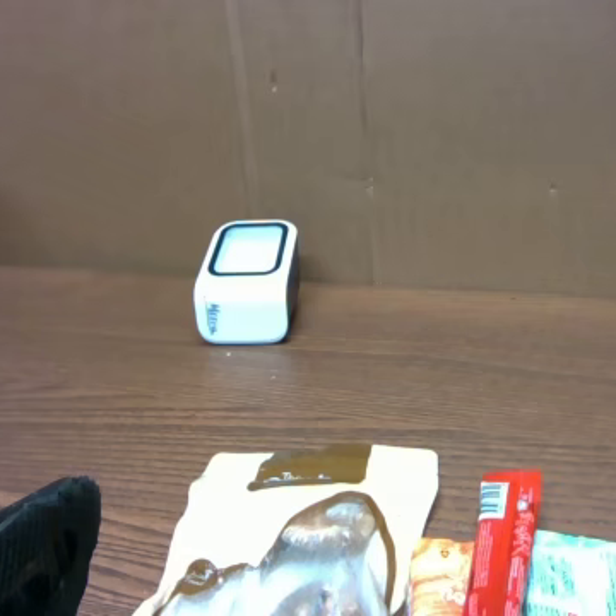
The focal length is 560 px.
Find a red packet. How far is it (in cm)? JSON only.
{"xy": [512, 486], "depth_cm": 29.6}
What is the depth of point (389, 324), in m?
0.559
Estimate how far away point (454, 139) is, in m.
0.565
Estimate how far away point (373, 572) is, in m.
0.278
